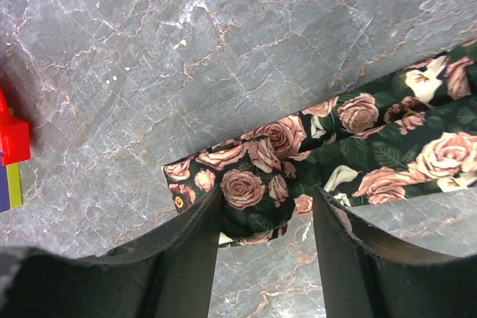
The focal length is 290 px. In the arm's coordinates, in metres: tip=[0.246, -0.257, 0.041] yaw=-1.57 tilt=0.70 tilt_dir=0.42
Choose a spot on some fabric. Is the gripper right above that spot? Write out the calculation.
Fabric: at (436, 130)
Where the gripper would land: (266, 195)
Offset right in the picture ≈ 0.077 m
Offset up in the picture ≈ 0.036 m
Picture right, in the arm's axes = (cos(yaw), sin(yaw)) = (cos(-1.57), sin(-1.57)) = (0.001, -1.000)
Picture up, in the arm's axes = (-sin(yaw), cos(yaw)) = (1.000, 0.001)
Move = offset right * picture right + offset up * picture up = 0.077 * (0.001, -1.000) + 0.036 * (1.000, 0.001) = (0.036, -0.077) m
Goal = tip + move = (0.246, -0.257) + (0.036, -0.077) = (0.282, -0.334) m
Length of the move = sqrt(0.036^2 + (-0.077)^2) = 0.085 m
Lined up (within 0.02 m)? 0.085 >= 0.02, so no
